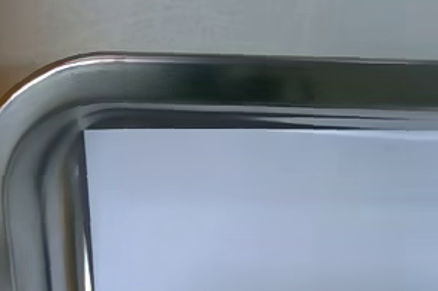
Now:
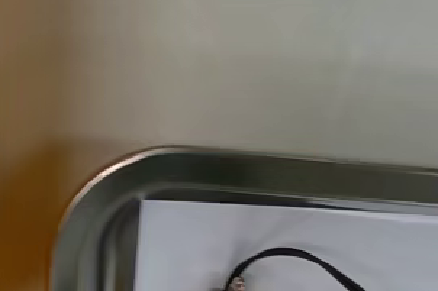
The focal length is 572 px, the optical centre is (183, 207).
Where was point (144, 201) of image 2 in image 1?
[86, 132]
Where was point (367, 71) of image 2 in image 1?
out of view
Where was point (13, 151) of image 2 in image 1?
out of view
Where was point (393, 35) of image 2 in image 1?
out of view
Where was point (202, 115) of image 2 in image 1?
[148, 23]
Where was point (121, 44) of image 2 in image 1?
out of view
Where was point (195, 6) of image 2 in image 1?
out of view
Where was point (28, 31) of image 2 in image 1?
out of view
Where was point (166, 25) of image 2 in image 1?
out of view
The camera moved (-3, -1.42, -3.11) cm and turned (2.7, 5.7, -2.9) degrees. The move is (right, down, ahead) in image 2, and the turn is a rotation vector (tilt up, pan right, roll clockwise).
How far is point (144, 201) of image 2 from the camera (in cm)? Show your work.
In image 1: (86, 132)
Lens distortion: small
With the camera's turn undone = (86, 132) rotated by (-2.7, -5.7, 2.9) degrees = (30, 152)
Parallax in x = 30 − 144 = -114 px
Pixels from centre = 30 − 183 = -153 px
Depth = (focal length × move right − pixels from centre × move ahead) ÷ parallax = (572 × (-3) − (-153) × (-3.11)) ÷ (-114) = (-1716 − 475.83) ÷ (-114) = -2191.83 ÷ (-114) = 19.2 cm
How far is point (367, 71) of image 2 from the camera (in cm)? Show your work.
In image 1: out of view, so can't triangulate
Estimated depth ≈ 19.5 cm
